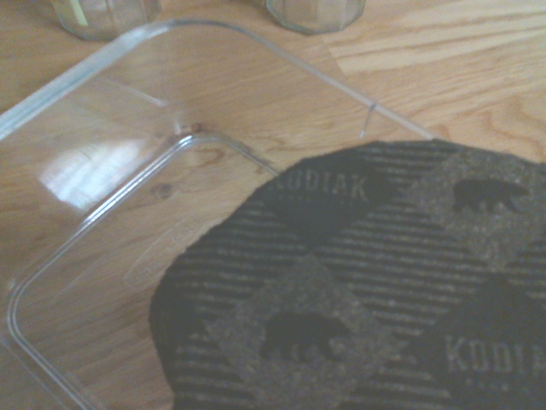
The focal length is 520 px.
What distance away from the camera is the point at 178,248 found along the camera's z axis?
26.3 centimetres
